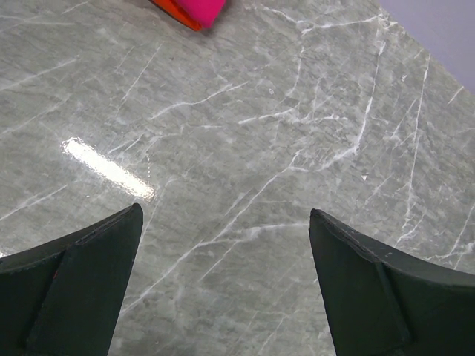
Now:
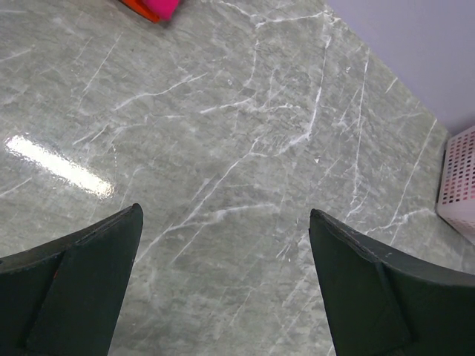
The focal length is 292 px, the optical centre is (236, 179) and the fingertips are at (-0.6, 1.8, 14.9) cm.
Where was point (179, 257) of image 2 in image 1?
[208, 275]
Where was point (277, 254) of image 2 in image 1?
[315, 278]
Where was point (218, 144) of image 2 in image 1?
[256, 156]
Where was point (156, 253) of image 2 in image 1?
[184, 269]
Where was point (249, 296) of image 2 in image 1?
[281, 323]
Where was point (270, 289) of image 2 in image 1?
[305, 318]
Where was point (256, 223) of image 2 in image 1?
[293, 243]
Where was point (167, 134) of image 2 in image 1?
[202, 145]
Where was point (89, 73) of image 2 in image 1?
[128, 82]
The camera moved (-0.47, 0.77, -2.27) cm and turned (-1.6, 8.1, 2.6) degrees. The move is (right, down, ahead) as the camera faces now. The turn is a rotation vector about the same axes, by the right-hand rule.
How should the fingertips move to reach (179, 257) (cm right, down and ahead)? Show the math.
In image 1: (208, 275)
Lens distortion: small
With the camera's turn undone = (208, 275) rotated by (1.6, -8.1, -2.6) degrees = (170, 270)
Disparity in y = 270 - 257 = 13 px
Pixels from centre = 270 - 179 = 91 px
Depth = (focal length * move down - pixels from centre * move ahead) / disparity = (292 * 0.77 - 91 * (-2.27)) / 13 = (224.84 - (-206.57)) / 13 = 431.41 / 13 = 33.2 cm
Right of the camera = (x - centre x) * depth / focal length = (179 - 236) * 33.2 / 292 = -6.5 cm
Down from the camera = (y - centre y) * depth / focal length = (257 - 179) * 33.2 / 292 = 8.9 cm
From the fingertips = (right, down, depth) - fingertips = (-6.5, 8.9, 33.2) - (-0.6, 1.8, 14.9) = (-5.9, 7.1, 18.3) cm
Between the fingers? no
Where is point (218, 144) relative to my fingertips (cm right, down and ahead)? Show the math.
In image 1: (256, 156)
Lens distortion: small
With the camera's turn undone = (256, 156) rotated by (1.6, -8.1, -2.6) degrees = (213, 148)
Disparity in x = 213 - 218 = -5 px, too small to triangulate
Estimated depth: about 37.3 cm
Right of the camera = (x - centre x) * depth / focal length = (218 - 236) * 37.3 / 292 = -2.3 cm
Down from the camera = (y - centre y) * depth / focal length = (144 - 179) * 37.3 / 292 = -4.5 cm
From the fingertips = (right, down, depth) - fingertips = (-2.3, -4.5, 37.3) - (-0.6, 1.8, 14.9) = (-1.7, -6.3, 22.4) cm
Between the fingers? no
